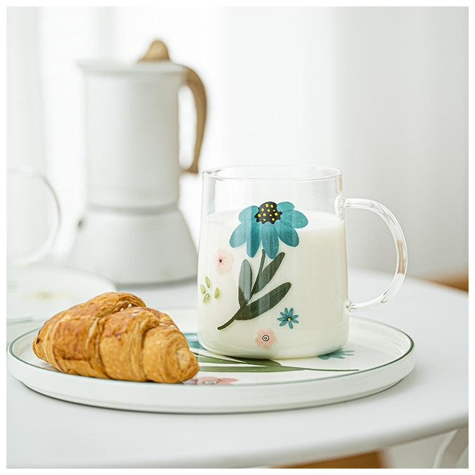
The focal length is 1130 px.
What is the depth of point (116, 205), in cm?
99.9
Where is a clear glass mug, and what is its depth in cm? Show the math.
Location: (278, 262)
Endpoints: (267, 357), (290, 167)
Apparent size = √((290 - 267)² + (357 - 167)²) = 191 px
Real size ≈ 11.6 cm
Distance from the camera = focal length · real size / apparent size = 1130 · 11.6 / 191 = 68.6 cm
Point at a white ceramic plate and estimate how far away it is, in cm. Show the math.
Location: (235, 375)
Endpoints: (17, 378), (413, 365)
Apparent size = √((413 - 17)² + (378 - 365)²) = 396 px
Real size ≈ 22.6 cm
Distance from the camera = focal length · real size / apparent size = 1130 · 22.6 / 396 = 64.5 cm
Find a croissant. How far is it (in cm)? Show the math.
Location: (116, 341)
Endpoints: (38, 331), (196, 358)
Apparent size = √((196 - 38)² + (358 - 331)²) = 160 px
Real size ≈ 9.0 cm
Distance from the camera = focal length · real size / apparent size = 1130 · 9.0 / 160 = 63.6 cm
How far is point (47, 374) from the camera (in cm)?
64.8
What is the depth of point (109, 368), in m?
0.636
